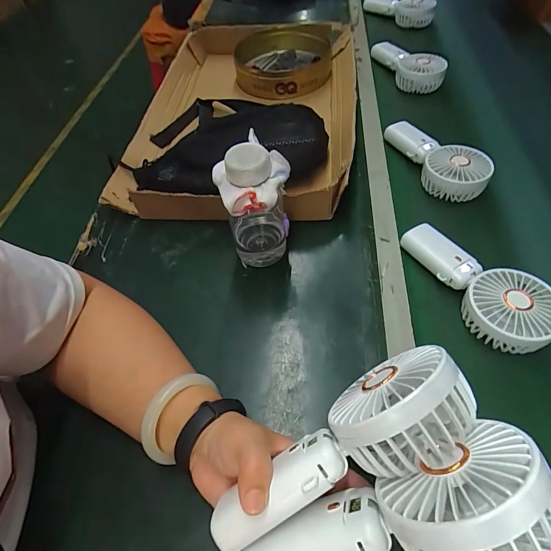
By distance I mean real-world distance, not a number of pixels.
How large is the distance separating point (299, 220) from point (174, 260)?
17.5cm

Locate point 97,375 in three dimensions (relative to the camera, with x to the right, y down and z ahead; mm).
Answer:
(-158, 89, 298)

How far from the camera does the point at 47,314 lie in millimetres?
281

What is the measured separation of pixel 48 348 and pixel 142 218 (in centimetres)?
23.8

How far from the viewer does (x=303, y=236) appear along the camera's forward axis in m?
0.460

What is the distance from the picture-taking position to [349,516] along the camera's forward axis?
19.8cm

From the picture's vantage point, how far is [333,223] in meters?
0.462

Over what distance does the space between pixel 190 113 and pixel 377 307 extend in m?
0.483

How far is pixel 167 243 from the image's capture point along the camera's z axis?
0.454 meters

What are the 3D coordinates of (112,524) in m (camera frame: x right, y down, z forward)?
(-0.139, 0.214, 0.289)

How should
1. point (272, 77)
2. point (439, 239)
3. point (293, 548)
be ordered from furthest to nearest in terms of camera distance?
point (272, 77) > point (439, 239) > point (293, 548)

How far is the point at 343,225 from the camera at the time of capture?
459 millimetres

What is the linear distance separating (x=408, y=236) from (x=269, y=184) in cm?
20.6

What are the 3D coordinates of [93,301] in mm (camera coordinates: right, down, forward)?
(-177, 26, 328)

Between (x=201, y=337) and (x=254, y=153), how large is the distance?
0.209m

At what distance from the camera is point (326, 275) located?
0.414 meters

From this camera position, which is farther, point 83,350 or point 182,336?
point 182,336

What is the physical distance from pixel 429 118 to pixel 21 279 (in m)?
0.785

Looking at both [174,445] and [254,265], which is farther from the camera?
[254,265]

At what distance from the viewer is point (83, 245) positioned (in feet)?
1.533

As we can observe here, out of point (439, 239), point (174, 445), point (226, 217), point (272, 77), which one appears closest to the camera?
point (174, 445)

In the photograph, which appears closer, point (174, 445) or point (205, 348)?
point (174, 445)

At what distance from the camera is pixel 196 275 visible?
0.427 metres
